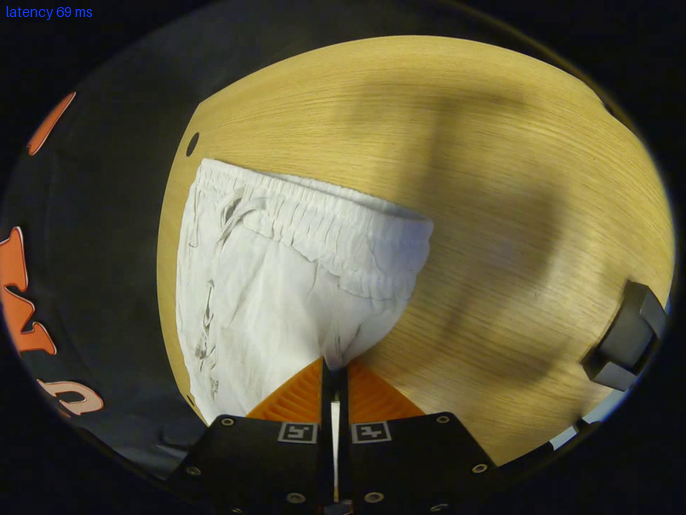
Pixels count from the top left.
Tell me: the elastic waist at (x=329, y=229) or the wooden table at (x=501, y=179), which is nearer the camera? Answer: The wooden table.
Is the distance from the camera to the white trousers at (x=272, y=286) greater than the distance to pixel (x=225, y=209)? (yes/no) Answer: No.
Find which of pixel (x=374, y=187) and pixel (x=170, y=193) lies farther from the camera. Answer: Pixel (x=170, y=193).
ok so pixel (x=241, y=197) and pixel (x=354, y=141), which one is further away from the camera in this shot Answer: Pixel (x=241, y=197).
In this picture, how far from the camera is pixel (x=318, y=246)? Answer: Roughly 13.9 centimetres.
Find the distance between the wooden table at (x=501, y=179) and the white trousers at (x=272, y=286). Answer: Roughly 16.7 centimetres.
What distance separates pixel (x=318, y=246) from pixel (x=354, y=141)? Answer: Roughly 8.4 centimetres.
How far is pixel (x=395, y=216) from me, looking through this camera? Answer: Roughly 11.8 centimetres.
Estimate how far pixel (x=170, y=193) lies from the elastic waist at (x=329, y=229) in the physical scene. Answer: Roughly 47.6 centimetres.
